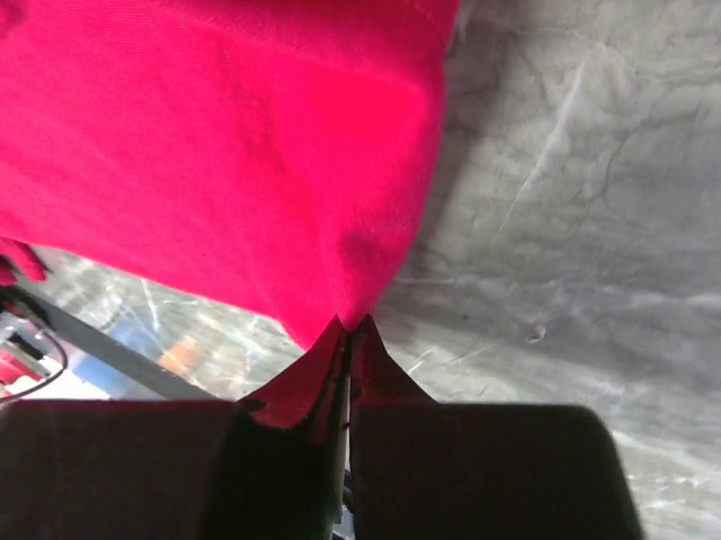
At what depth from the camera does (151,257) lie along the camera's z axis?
0.711ft

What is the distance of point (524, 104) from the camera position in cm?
7.9

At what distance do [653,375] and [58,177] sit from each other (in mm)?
243

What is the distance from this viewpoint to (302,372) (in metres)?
0.093

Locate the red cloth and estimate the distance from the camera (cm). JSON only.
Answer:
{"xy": [247, 146], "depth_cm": 12.0}

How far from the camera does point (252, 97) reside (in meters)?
0.106

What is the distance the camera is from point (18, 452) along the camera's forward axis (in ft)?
0.103

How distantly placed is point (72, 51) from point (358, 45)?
10.0 centimetres

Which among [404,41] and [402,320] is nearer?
[404,41]

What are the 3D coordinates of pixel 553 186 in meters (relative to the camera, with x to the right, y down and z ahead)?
(0.037, -0.016, 0.088)

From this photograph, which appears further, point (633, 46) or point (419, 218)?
point (419, 218)

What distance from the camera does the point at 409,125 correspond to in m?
0.085

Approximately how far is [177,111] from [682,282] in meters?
0.132

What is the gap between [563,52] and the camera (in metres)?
0.070

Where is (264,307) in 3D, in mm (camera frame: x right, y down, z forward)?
(-45, 17, 188)

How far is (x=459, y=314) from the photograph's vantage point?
13.5 cm

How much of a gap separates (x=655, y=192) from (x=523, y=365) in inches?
2.88

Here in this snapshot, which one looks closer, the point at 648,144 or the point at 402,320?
the point at 648,144
